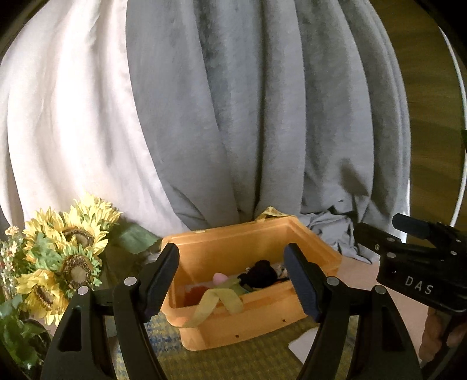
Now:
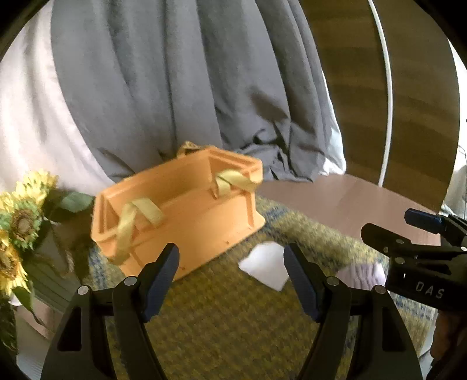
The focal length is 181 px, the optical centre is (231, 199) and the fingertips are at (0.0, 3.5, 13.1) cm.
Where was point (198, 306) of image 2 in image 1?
[241, 372]
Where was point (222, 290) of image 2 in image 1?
[267, 363]
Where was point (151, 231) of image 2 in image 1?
[225, 315]
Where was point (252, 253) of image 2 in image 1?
[302, 335]
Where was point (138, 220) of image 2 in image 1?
[217, 309]
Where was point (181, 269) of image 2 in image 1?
[235, 337]
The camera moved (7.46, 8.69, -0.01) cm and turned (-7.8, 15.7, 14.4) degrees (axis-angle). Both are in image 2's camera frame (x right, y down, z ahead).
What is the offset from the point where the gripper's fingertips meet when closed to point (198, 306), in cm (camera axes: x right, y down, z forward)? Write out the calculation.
In image 1: (241, 372)
Lens distortion: too large to triangulate
Depth ≈ 23.3 cm
Right of the camera ≈ -5.0 cm
Down from the camera ≈ 16.1 cm
From the fingertips = (right, down, depth) − fingertips = (-5.0, 16.1, 23.3) − (0.0, 3.5, 13.1) = (-5.0, 12.6, 10.2) cm
Would closing now pinch that exact spot? no
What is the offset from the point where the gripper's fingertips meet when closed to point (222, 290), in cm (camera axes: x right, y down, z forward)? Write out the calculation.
In image 1: (267, 363)
Lens distortion: too large to triangulate
Depth ≈ 25.5 cm
Right of the camera ≈ -1.3 cm
Down from the camera ≈ 14.2 cm
From the fingertips = (right, down, depth) − fingertips = (-1.3, 14.2, 25.5) − (0.0, 3.5, 13.1) = (-1.3, 10.7, 12.4) cm
Would closing now pinch that exact spot? no
